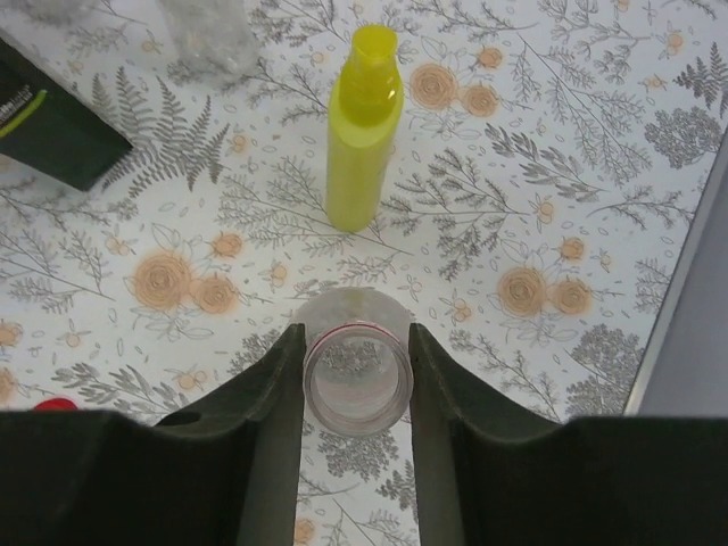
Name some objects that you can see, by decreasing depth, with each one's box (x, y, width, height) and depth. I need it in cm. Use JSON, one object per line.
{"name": "red object", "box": [34, 398, 43, 13], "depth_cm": 32.1}
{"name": "dark green box", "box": [0, 38, 132, 153], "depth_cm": 26.1}
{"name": "yellow bottle", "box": [325, 25, 79, 207], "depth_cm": 17.1}

